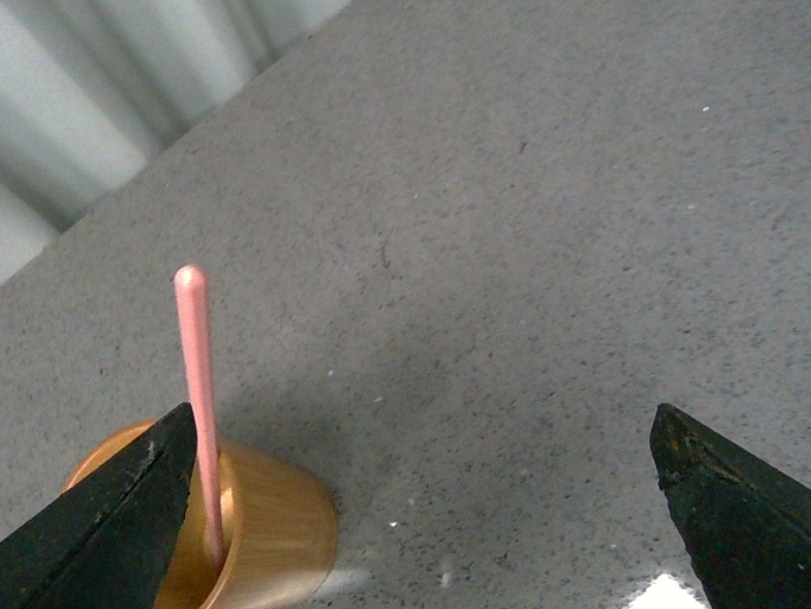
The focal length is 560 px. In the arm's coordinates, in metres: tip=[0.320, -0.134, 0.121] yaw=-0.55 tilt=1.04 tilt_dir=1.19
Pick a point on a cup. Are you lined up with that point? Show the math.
Cup: pixel (243, 590)
Spot straight below the gripper: (490, 533)
Error right in the picture ≈ -0.087 m
Error up in the picture ≈ -0.029 m
Picture right, in the arm's axes = (cos(yaw), sin(yaw)) = (cos(-0.55), sin(-0.55)) = (0.853, -0.523)
Picture up, in the arm's axes = (-sin(yaw), cos(yaw)) = (0.523, 0.853)
Move = error right × picture right + error up × picture up = -0.087 × (0.853, -0.523) + (-0.029) × (0.523, 0.853) = (-0.089, 0.021) m
Target = tip + move = (0.320, -0.134) + (-0.089, 0.021) = (0.231, -0.113) m
Distance to move = √((-0.089)² + 0.021²) = 0.091 m
Lined up (within 0.02 m)? 0.091 ≥ 0.02, so no
